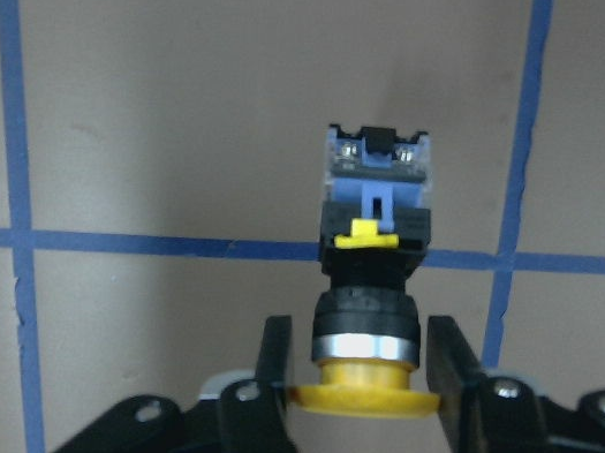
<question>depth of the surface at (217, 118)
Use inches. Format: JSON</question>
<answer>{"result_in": 10.0}</answer>
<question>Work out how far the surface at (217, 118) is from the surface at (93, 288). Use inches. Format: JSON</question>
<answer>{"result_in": 4.1}</answer>
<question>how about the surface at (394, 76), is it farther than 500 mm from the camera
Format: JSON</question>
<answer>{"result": false}</answer>
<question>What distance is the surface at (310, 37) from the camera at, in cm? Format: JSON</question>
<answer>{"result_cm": 24.6}</answer>
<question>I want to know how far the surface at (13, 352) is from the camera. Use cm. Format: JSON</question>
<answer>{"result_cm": 27.9}</answer>
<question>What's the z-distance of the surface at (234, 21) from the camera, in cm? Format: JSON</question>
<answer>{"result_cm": 24.3}</answer>
